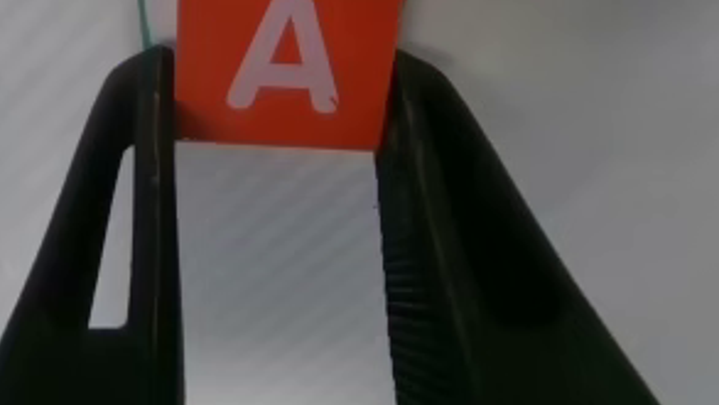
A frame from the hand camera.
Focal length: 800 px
camera-to-point (298, 398) distance: 164 millimetres
camera-to-block at pixel (285, 38) distance: 107 millimetres
camera-to-point (330, 62) distance: 109 millimetres
camera-to-point (244, 72) distance: 108 millimetres
camera-to-point (219, 50) distance: 107 millimetres
camera-to-point (462, 143) distance: 105 millimetres
